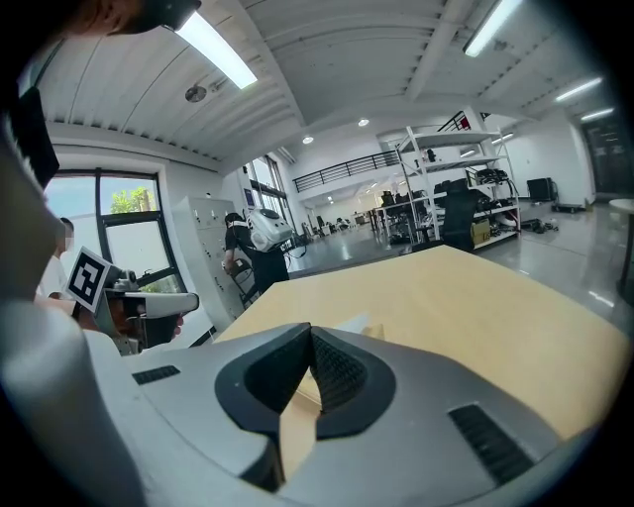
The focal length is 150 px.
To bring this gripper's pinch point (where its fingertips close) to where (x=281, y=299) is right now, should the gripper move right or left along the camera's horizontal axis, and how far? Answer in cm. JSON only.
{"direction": "left", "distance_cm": 13.8}

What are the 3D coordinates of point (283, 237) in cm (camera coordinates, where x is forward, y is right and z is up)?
(128.2, -26.4, 13.7)

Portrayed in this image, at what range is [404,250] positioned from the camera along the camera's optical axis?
213.9 cm

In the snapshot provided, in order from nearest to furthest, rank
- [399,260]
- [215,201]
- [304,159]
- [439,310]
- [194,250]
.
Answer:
[439,310]
[399,260]
[194,250]
[215,201]
[304,159]

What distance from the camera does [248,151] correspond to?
226.0 cm

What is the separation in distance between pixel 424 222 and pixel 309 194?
3.81m

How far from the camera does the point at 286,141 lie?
2.17 meters

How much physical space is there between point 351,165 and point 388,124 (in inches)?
94.00

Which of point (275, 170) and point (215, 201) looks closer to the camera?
point (215, 201)

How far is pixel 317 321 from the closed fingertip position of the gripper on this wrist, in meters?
0.36

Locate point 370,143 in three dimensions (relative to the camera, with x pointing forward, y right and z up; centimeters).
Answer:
(443.3, 199.3, 387.4)

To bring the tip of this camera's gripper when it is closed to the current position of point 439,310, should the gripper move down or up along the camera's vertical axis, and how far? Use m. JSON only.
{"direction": "down", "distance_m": 0.089}

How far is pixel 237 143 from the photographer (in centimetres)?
210.7

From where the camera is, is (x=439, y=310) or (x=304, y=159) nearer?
(x=439, y=310)

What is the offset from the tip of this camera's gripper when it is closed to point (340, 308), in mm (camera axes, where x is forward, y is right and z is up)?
(357, 90, -126)

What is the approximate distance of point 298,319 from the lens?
0.47m

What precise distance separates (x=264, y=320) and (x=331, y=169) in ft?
17.16

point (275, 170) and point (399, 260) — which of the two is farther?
point (275, 170)

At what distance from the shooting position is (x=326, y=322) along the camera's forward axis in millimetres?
414

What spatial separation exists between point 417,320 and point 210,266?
198.4cm

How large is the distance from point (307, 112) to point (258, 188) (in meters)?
2.71

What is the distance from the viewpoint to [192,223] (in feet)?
4.85

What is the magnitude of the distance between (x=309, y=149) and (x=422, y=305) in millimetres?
5817

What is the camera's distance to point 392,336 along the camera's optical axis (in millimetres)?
285

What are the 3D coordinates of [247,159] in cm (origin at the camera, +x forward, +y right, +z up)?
(236.3, -122.5, 170.1)

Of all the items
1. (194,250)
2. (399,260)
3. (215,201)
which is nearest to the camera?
(399,260)

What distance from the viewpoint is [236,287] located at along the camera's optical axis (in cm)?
193.2
